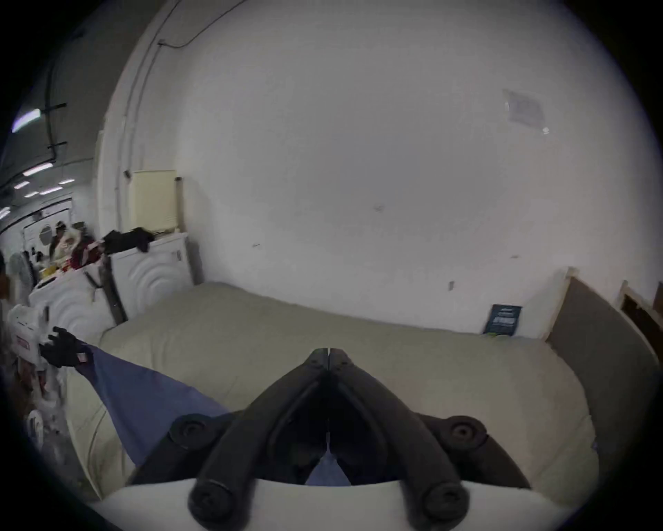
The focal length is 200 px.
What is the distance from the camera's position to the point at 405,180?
67.8 cm

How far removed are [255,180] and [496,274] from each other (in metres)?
1.229

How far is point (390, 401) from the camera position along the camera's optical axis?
60 millimetres

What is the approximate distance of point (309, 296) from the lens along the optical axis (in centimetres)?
98.5

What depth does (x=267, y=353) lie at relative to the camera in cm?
61.6

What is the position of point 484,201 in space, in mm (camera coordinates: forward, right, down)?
(581, 588, -249)

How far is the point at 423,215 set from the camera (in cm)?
69.1

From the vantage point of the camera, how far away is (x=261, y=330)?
0.741 meters

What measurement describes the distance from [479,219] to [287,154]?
88.6 cm

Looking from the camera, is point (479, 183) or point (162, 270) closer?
point (479, 183)

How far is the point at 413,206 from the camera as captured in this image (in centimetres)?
69.6

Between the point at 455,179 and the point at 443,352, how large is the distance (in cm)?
64.6

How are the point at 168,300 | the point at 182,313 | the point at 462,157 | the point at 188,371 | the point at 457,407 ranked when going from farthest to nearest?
the point at 168,300 > the point at 182,313 > the point at 462,157 > the point at 188,371 > the point at 457,407

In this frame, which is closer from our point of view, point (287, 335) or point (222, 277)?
point (287, 335)

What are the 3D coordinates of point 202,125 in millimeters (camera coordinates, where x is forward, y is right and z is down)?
(975, -930, -1013)

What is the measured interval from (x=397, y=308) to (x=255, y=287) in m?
0.807

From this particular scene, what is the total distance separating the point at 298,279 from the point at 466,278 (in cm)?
78.0

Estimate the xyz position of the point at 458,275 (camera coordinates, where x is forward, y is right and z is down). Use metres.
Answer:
(0.699, 0.519, 0.038)

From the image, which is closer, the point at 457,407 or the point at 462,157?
the point at 457,407

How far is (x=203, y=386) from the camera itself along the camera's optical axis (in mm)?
434

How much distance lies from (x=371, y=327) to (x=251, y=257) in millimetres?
757

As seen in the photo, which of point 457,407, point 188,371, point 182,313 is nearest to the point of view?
point 457,407

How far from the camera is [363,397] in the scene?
0.065 meters
